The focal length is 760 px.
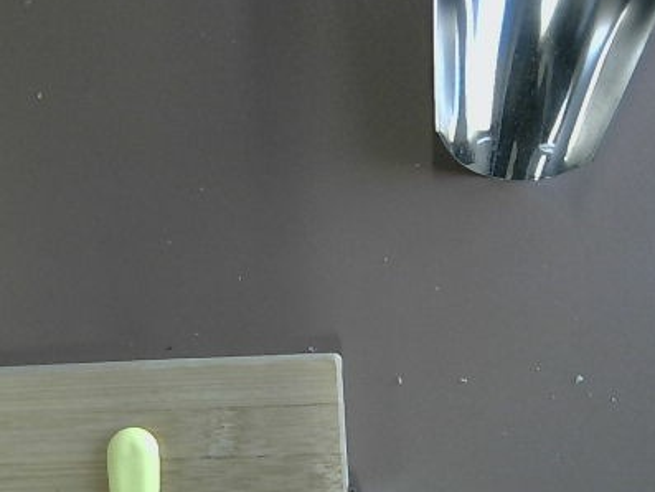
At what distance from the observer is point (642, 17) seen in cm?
30.6

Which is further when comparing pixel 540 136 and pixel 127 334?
pixel 127 334

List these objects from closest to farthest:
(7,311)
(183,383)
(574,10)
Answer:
(574,10) → (183,383) → (7,311)

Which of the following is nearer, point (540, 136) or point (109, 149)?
point (540, 136)

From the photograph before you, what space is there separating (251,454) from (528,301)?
0.464ft

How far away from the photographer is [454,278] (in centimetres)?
34.3

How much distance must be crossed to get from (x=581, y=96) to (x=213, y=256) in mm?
175

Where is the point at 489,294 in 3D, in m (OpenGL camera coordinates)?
(0.073, -0.022, -0.342)

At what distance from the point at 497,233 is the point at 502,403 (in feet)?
0.254

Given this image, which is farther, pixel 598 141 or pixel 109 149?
pixel 109 149

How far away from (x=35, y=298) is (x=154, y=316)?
5.6 centimetres

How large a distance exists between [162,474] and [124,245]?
105mm

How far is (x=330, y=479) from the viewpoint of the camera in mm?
331

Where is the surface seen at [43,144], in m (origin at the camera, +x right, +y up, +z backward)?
(-0.130, 0.046, -0.358)

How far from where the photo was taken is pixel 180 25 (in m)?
0.353

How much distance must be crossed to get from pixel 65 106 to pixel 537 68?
0.211 meters

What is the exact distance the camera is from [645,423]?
1.103 feet

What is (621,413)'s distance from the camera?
13.27 inches

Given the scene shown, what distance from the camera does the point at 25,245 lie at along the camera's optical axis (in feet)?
1.179

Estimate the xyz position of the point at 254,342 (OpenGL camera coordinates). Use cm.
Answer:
(-3.3, -4.4, -35.1)

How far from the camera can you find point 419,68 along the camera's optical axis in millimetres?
344

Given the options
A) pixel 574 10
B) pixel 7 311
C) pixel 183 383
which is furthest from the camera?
pixel 7 311

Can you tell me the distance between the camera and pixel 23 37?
0.359 meters
